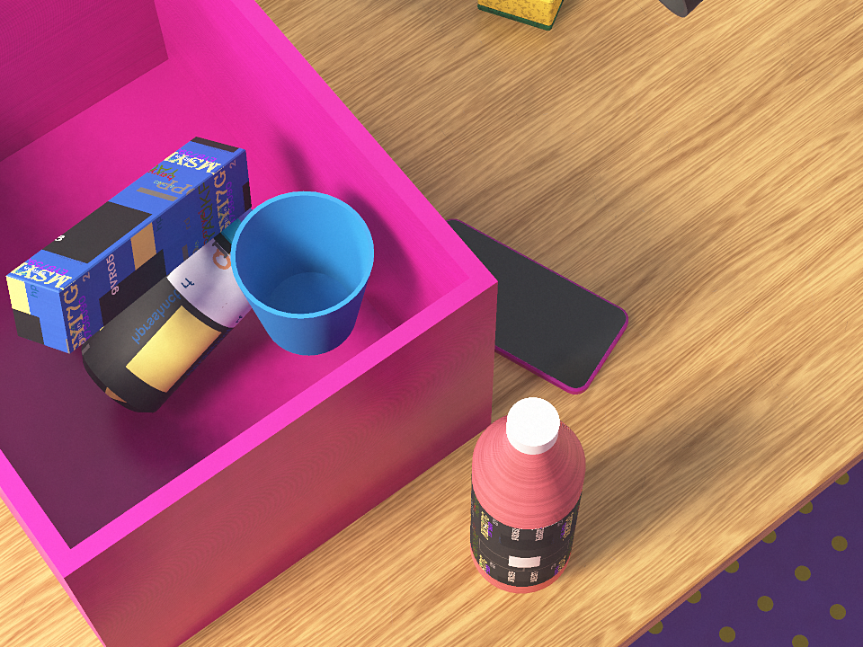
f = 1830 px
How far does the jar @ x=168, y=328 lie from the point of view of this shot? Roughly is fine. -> About 1.2 metres
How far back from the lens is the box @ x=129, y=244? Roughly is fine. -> About 1.1 metres
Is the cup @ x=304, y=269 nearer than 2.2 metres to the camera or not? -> Yes
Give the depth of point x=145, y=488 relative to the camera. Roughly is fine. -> About 1.3 metres
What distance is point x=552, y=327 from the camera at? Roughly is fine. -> About 1.3 metres
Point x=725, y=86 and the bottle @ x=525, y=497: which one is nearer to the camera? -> The bottle @ x=525, y=497
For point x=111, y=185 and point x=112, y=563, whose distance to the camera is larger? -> Point x=111, y=185
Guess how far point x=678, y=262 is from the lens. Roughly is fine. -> About 1.3 metres
